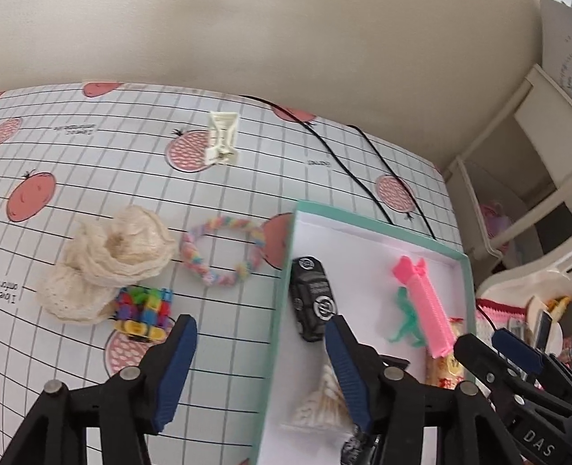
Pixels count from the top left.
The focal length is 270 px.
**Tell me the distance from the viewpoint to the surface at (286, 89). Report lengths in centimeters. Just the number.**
42

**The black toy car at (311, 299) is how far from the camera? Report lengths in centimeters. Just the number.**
20

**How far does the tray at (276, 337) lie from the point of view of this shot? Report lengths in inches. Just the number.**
8

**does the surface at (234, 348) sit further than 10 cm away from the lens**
yes

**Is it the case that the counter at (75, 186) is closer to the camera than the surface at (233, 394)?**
no

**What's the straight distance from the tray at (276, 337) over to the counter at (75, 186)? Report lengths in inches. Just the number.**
10

